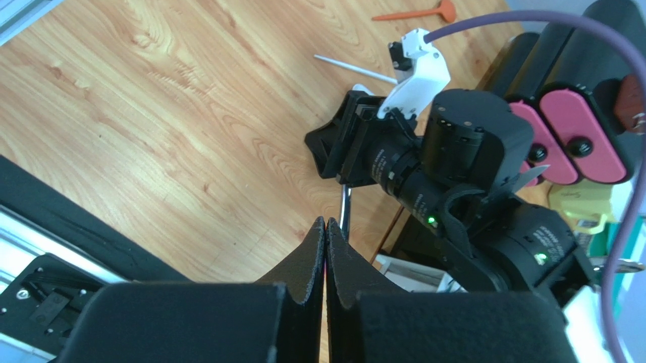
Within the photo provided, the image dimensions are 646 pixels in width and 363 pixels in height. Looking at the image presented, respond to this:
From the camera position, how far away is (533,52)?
51.1cm

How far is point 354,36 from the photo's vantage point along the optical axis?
18.25 inches

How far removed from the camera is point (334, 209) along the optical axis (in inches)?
17.45

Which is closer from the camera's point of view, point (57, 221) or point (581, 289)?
point (581, 289)

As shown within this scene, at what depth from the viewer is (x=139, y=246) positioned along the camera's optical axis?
0.34 m

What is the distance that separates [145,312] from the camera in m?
0.03

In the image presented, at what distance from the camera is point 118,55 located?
1.098ft

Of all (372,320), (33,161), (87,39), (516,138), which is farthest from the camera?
(87,39)

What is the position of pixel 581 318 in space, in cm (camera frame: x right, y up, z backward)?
(17.2, -9.1, -21.9)

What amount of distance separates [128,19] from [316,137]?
0.23 metres

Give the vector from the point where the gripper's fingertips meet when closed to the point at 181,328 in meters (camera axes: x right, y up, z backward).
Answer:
(-0.013, 0.005, 0.118)

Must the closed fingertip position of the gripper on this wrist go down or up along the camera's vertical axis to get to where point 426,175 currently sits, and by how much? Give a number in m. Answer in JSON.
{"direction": "up", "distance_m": 0.027}

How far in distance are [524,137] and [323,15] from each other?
330mm

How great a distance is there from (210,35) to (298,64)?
11.0cm

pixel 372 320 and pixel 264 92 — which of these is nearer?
pixel 372 320

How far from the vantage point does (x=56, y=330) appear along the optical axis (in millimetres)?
300

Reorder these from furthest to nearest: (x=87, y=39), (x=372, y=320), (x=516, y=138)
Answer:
(x=87, y=39) → (x=516, y=138) → (x=372, y=320)

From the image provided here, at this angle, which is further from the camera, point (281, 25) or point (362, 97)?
point (281, 25)

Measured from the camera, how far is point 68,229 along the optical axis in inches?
12.33

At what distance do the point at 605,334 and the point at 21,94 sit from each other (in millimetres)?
517

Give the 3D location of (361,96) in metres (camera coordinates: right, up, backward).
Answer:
(0.032, 0.083, -0.309)

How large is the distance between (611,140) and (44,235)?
2.173ft

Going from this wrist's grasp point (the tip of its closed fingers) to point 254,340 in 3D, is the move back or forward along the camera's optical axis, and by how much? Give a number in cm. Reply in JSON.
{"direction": "back", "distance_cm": 11.9}

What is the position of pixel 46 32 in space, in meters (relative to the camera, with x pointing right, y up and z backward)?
(-0.268, 0.146, -0.309)

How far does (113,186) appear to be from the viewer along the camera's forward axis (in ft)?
1.08

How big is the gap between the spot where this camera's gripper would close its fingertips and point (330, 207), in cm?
29.2

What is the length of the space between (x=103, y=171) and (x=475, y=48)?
0.59 meters
